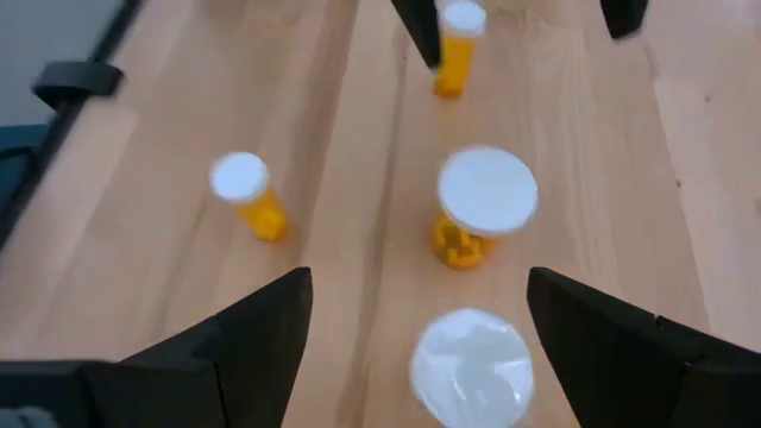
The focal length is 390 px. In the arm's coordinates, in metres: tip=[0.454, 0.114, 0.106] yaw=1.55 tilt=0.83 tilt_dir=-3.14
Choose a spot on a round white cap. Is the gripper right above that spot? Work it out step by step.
Round white cap: pixel (488, 183)
Going straight down, the gripper lands at: (407, 343)
Gap right in the image ≈ 0.037 m
Gap up in the image ≈ 0.061 m
Image right, in the arm's axes = (cos(yaw), sin(yaw)) = (cos(1.55), sin(1.55)) = (0.021, 1.000)
Image up, in the arm's axes = (-sin(yaw), cos(yaw)) = (-1.000, 0.021)
Move = gap right × image right + gap up × image up = 0.037 × (0.021, 1.000) + 0.061 × (-1.000, 0.021) = (-0.060, 0.038) m
Goal = tip + move = (0.454, 0.114) + (-0.060, 0.038) = (0.394, 0.152) m
Distance to move = √((-0.060)² + 0.038²) = 0.071 m
Lined up (within 0.02 m)? 0.071 ≥ 0.02, so no
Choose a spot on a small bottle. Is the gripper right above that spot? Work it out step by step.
Small bottle: pixel (239, 177)
Going straight down, the gripper lands at: (407, 343)
Gap right in the image ≈ -0.080 m
Gap up in the image ≈ 0.066 m
Image right, in the arm's axes = (cos(yaw), sin(yaw)) = (cos(1.55), sin(1.55)) = (0.021, 1.000)
Image up, in the arm's axes = (-sin(yaw), cos(yaw)) = (-1.000, 0.021)
Move = gap right × image right + gap up × image up = -0.080 × (0.021, 1.000) + 0.066 × (-1.000, 0.021) = (-0.068, -0.079) m
Goal = tip + move = (0.454, 0.114) + (-0.068, -0.079) = (0.386, 0.035) m
Distance to move = √((-0.068)² + (-0.079)²) = 0.104 m
Lined up (within 0.02 m)? 0.104 ≥ 0.02, so no
